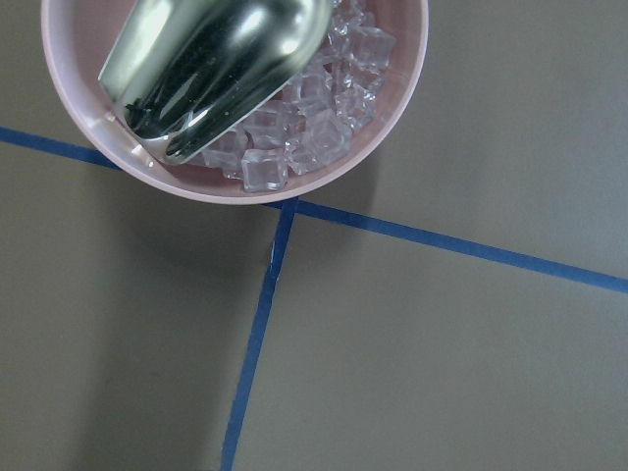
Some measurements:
How far off is the spot at pixel (349, 187) from whoever took this picture? Answer: 33.4 cm
Is it the spot at pixel (50, 69) or the spot at pixel (10, 121) that's farther from the camera? Answer: the spot at pixel (10, 121)
Find the distance between the spot at pixel (545, 280) and the camera. Answer: 33.9 cm
Could you work out the distance between the spot at pixel (31, 371) and the spot at pixel (50, 69)? Answer: 21.0 cm
Find the distance between the spot at pixel (31, 371) and the camera. Answer: 31.8 cm
